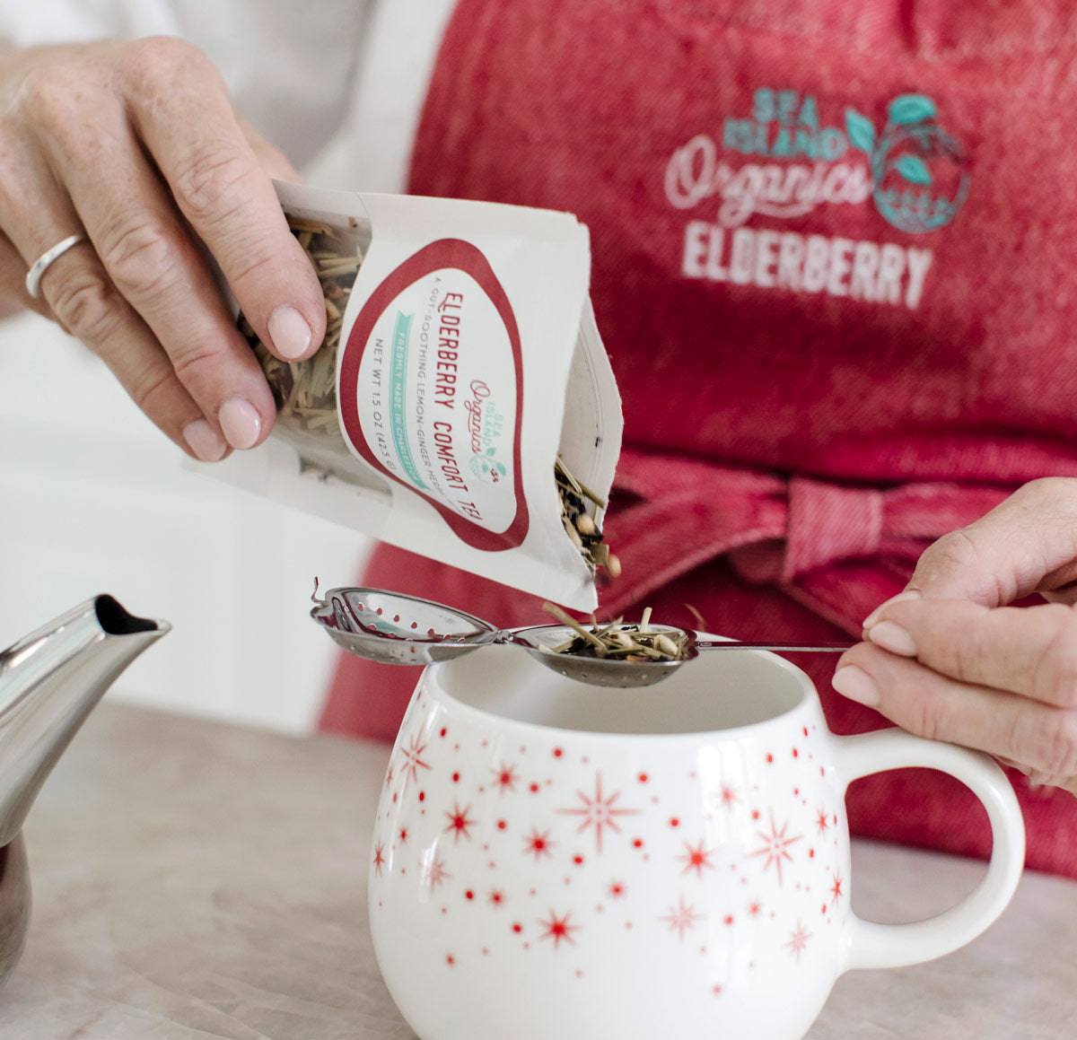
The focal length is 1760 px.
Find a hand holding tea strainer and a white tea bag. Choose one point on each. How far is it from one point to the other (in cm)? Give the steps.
Hand holding tea strainer: at (465, 631), depth ≈ 41.9 cm
White tea bag: at (448, 387), depth ≈ 40.0 cm
Gap in the image plane ≈ 5.7 cm
Depth gap = 41.9 - 40.0 = 1.9 cm
Straight-line distance = √(gap in the image plane² + depth gap²) = √(5.7² + 1.9²) = 6.0 cm
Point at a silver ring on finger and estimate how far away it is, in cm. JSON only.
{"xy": [48, 260], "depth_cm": 45.8}
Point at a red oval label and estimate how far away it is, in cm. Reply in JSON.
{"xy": [447, 402], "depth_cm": 40.1}
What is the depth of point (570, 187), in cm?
53.6
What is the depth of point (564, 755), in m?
0.360
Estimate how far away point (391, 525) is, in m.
0.460
